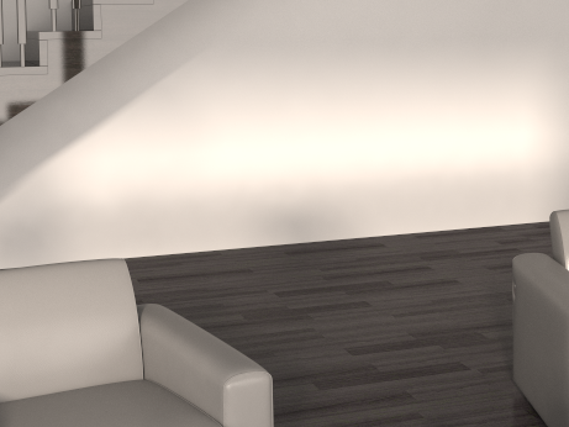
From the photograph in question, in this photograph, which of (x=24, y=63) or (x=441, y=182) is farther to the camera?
(x=441, y=182)

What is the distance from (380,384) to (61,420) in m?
1.77

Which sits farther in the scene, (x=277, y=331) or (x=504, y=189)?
(x=504, y=189)

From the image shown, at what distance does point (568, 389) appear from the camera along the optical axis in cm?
354

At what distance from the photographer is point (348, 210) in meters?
7.30

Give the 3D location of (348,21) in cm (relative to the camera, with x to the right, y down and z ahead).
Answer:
(42, -126, 710)

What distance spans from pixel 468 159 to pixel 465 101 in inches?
15.8

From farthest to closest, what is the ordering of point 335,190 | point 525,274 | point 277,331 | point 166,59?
point 335,190
point 166,59
point 277,331
point 525,274

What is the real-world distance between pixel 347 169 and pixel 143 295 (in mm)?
1874

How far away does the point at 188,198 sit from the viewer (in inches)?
274

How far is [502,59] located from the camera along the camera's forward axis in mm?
7469

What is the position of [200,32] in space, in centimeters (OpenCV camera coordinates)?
(-53, -113, 682)

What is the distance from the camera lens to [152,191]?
690 cm

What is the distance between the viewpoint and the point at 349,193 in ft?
23.9

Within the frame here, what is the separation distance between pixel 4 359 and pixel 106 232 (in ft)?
11.9

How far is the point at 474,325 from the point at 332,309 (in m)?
0.75

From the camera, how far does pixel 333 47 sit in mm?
7095

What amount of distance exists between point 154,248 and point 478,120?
2.37m

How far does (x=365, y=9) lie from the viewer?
7.12m

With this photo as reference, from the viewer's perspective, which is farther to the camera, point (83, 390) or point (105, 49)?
point (105, 49)

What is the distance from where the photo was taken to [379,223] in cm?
739

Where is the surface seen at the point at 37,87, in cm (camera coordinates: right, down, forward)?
(-126, -65, 562)

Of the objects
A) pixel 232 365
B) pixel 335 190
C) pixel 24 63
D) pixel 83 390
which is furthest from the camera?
pixel 335 190
